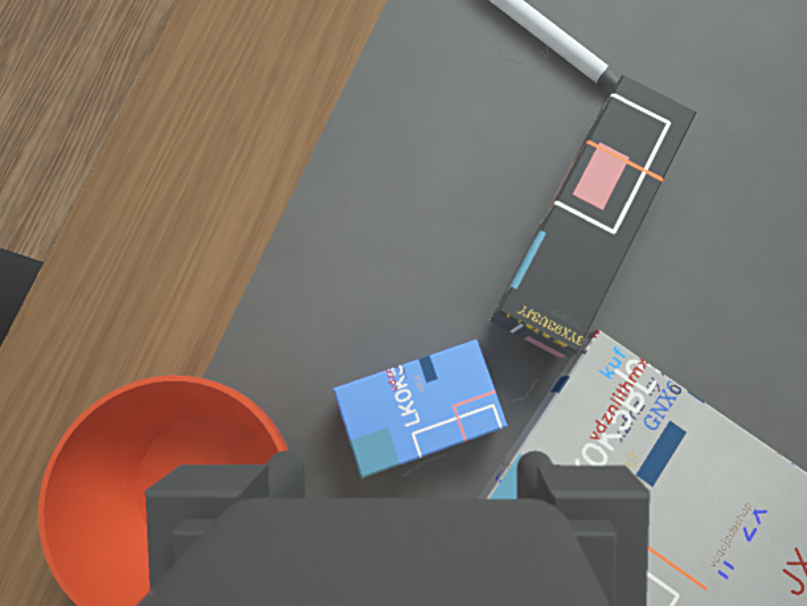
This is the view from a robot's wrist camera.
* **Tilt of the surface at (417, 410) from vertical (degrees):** 90 deg
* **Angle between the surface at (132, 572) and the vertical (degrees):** 27 deg
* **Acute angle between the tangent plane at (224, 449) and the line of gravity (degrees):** 90 deg
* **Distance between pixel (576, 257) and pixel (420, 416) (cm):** 8.0 cm
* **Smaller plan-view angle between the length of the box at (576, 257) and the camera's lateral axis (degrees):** 61 deg
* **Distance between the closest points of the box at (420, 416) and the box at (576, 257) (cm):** 1.2 cm
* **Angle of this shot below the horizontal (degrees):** 81 deg
